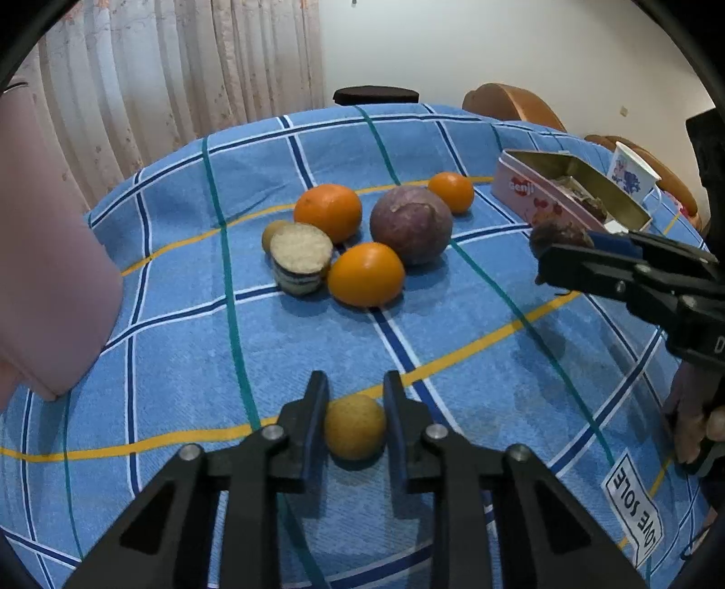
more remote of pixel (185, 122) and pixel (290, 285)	Pixel (185, 122)
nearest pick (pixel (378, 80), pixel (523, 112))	Pixel (523, 112)
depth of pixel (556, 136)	28.2 cm
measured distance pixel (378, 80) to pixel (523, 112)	149.0 cm
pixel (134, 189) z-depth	18.4 cm
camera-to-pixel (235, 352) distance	13.6 cm
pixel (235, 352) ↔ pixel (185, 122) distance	114.2 cm
